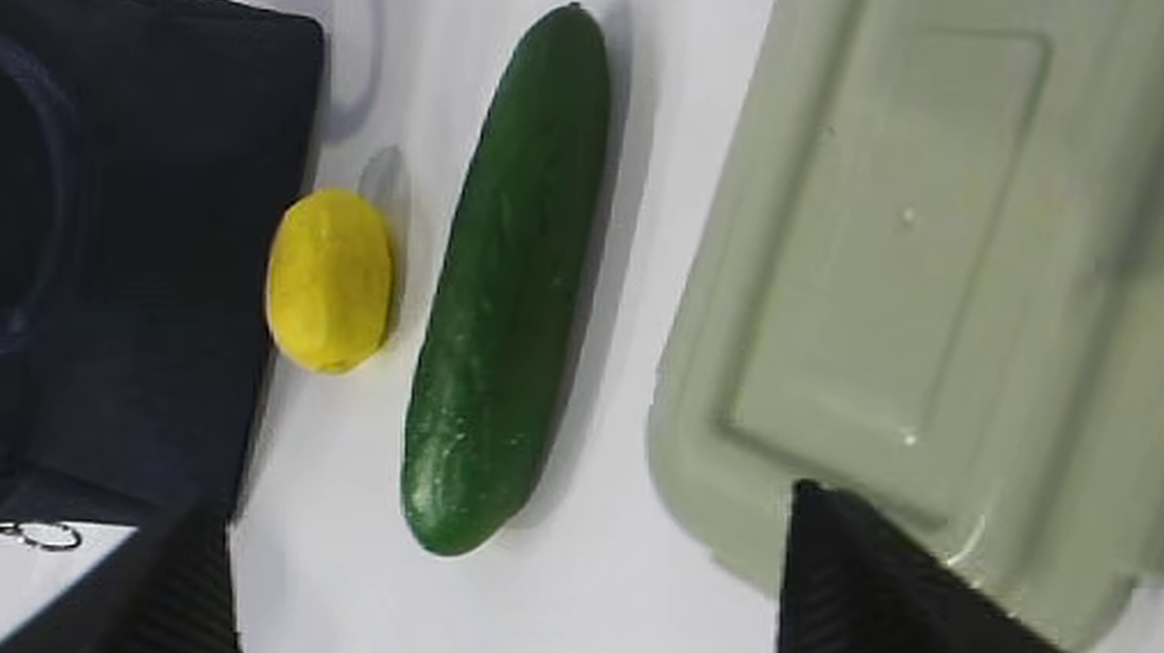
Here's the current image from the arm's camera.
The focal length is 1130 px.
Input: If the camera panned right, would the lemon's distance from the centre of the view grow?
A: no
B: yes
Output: B
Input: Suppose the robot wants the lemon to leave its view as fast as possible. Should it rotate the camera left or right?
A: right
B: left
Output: A
